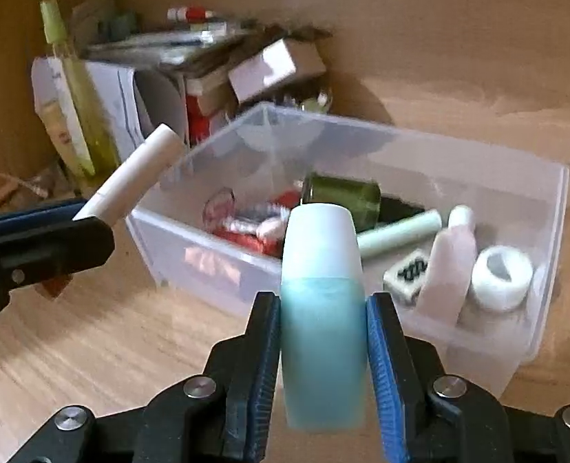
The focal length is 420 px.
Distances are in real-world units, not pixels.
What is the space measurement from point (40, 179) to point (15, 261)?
17.54 inches

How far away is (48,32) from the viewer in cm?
34.4

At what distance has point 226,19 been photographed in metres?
0.42

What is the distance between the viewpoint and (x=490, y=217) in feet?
0.96

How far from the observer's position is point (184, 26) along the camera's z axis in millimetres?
442

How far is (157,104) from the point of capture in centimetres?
38.1

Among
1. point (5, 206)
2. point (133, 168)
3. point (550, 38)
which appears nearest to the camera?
point (133, 168)

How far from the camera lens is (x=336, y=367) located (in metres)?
0.11

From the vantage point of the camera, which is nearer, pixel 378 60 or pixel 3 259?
pixel 3 259

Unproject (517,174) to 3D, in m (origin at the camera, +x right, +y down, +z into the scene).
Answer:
(0.159, -0.038, 0.259)

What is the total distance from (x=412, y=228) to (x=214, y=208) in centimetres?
15.4

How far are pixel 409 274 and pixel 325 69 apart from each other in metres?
0.26

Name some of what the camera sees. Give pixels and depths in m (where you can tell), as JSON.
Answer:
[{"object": "small patterned block", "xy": [412, 275], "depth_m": 0.259}, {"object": "pale green stick", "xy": [398, 234], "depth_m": 0.298}, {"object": "clear bin", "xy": [533, 296]}, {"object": "teal bottle", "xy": [322, 316], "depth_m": 0.115}, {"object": "dark green jar", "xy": [343, 193]}]

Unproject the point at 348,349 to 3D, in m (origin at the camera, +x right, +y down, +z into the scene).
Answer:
(0.017, 0.032, 0.112)

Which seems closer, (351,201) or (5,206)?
(351,201)

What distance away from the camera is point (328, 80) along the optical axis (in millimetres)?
434

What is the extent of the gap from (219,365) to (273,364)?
0.01m

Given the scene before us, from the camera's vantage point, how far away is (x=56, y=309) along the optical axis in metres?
0.31
